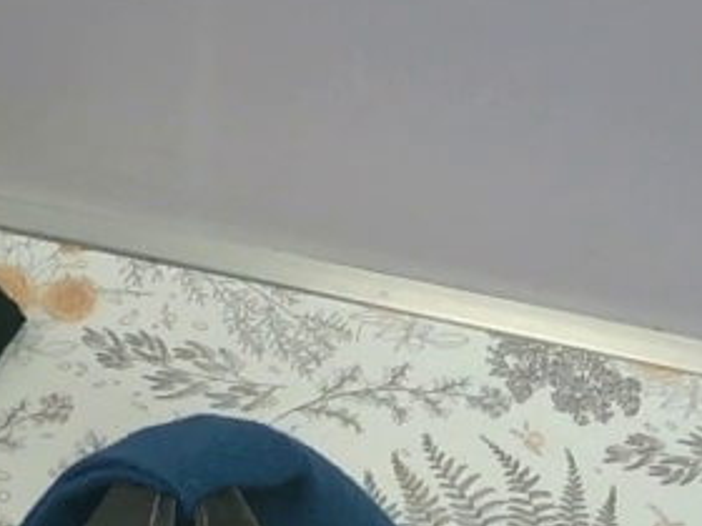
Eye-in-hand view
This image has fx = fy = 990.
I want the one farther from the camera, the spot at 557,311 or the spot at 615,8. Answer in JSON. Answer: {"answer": "spot at 557,311"}
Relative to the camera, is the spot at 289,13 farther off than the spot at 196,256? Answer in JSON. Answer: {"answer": false}
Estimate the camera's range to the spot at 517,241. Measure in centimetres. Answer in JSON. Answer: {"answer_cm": 53.1}
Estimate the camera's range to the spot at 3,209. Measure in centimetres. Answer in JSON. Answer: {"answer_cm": 55.3}
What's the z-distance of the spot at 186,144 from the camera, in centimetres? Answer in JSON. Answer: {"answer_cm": 50.7}
